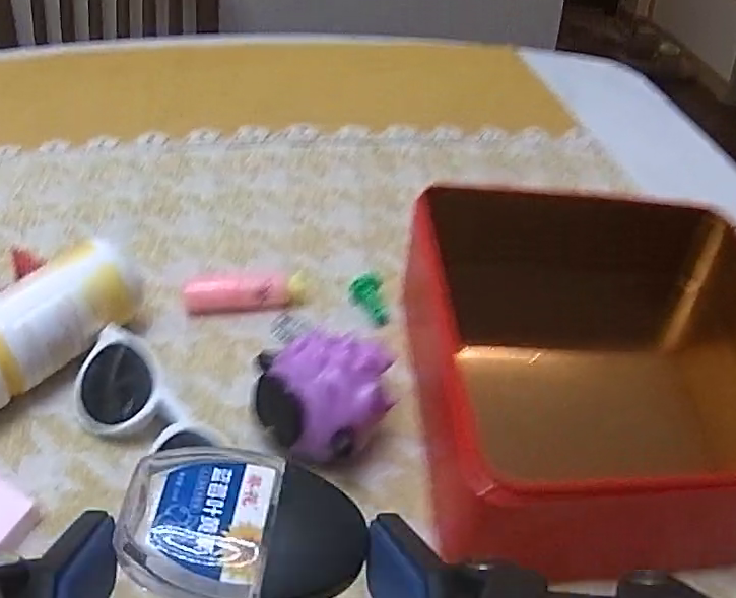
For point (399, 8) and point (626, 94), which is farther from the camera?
point (399, 8)

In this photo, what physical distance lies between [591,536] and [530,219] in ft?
0.595

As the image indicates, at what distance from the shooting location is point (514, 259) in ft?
1.324

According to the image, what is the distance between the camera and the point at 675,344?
1.324 ft

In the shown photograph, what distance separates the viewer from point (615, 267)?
412mm

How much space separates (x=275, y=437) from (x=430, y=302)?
0.279 ft

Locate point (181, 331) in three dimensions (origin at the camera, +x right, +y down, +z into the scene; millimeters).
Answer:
(-92, 16, 367)

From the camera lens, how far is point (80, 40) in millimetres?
1213

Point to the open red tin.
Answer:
(626, 360)

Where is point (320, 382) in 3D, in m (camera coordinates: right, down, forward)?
(-0.018, 0.032, 0.293)

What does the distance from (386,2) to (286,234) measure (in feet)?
3.386

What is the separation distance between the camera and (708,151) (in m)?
0.590

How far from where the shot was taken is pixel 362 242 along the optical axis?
1.428ft

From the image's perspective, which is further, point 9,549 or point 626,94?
point 626,94

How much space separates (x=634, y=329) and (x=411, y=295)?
0.139 m

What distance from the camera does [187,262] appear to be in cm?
40.9

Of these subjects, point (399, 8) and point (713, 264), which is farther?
point (399, 8)

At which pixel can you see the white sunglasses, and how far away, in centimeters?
(124, 386), 31.5 centimeters

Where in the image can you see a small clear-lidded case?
(230,533)

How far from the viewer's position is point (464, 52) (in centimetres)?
66.2
